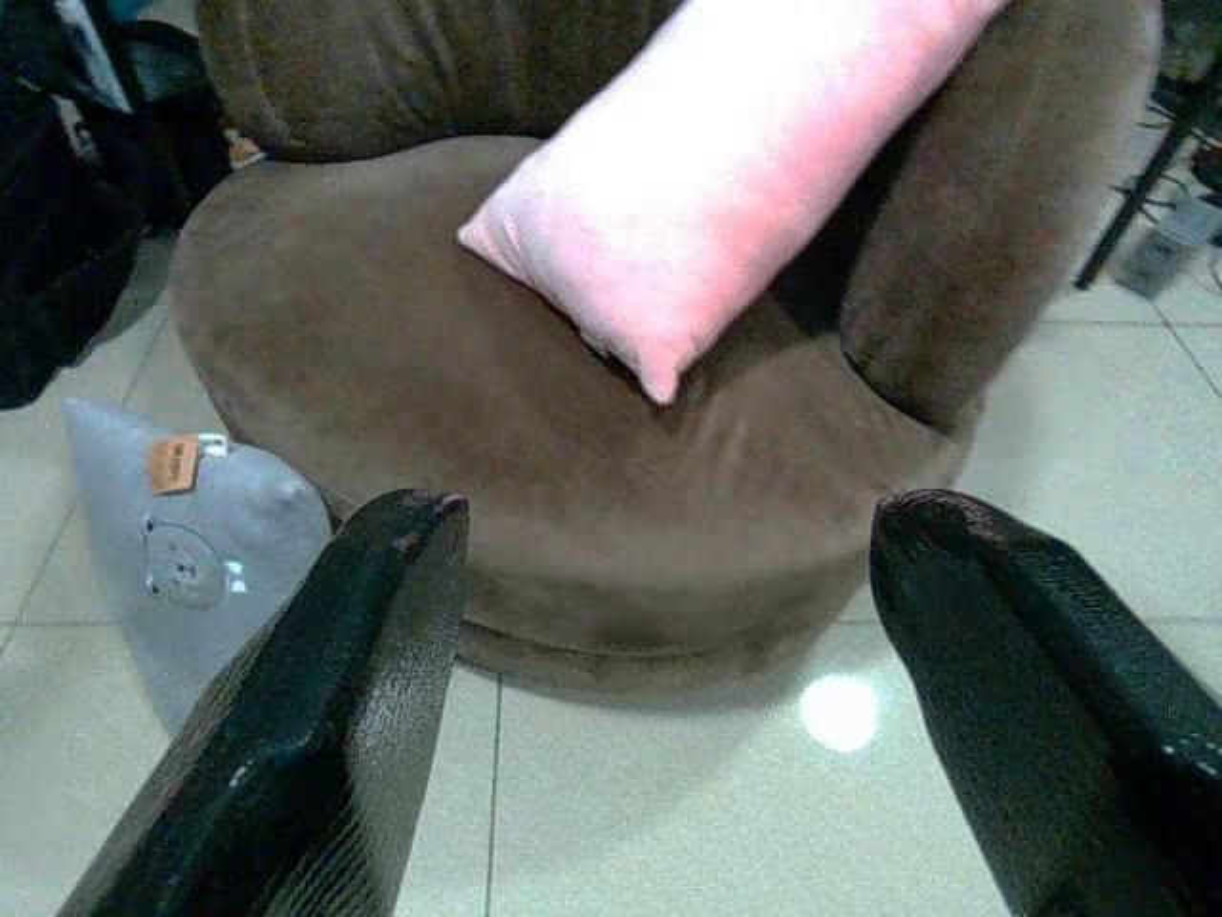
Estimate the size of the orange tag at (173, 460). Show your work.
Physical span ≈ 4.2 cm
Edge pixels: (173, 438), (173, 493)
Span in pixels = 493 - 438 = 55 px
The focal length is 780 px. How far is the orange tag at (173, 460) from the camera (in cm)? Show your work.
Depth = focal length · physical span / span in pixels = 780 · 4.2 / 55 = 59.6 cm
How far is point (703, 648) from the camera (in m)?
0.662
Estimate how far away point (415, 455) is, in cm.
57.9
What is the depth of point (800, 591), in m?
0.610
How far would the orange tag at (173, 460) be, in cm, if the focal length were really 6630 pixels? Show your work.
Depth = focal length · physical span / span in pixels = 6630 · 4.2 / 55 = 506.3 cm
